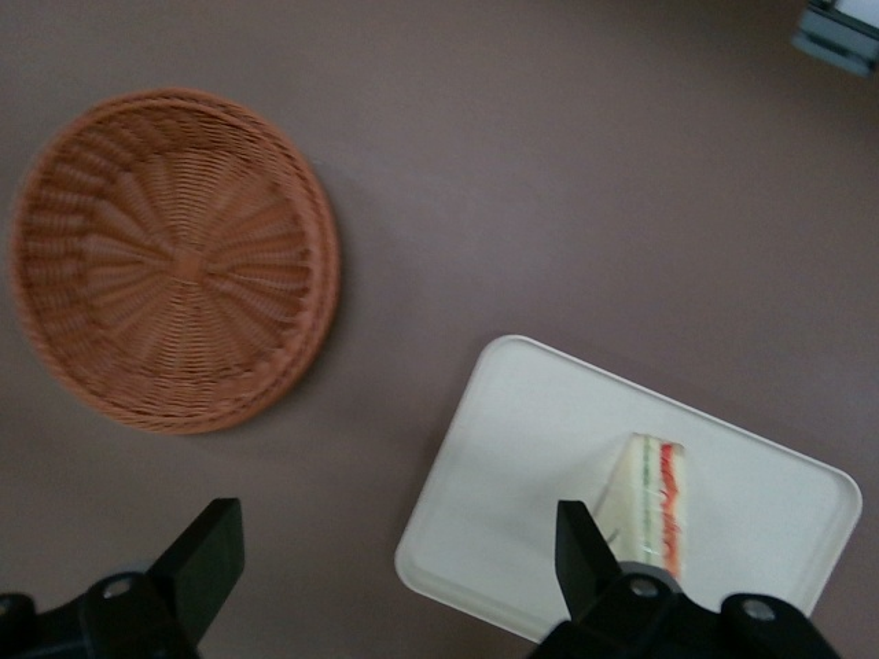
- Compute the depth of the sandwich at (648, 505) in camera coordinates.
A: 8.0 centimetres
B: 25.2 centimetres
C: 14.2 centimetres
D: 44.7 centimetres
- D
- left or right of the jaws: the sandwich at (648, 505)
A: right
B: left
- A
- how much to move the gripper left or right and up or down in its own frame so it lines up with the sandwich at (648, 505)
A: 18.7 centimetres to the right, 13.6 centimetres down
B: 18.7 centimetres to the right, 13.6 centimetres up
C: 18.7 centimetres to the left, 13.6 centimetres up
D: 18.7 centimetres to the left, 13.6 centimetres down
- A
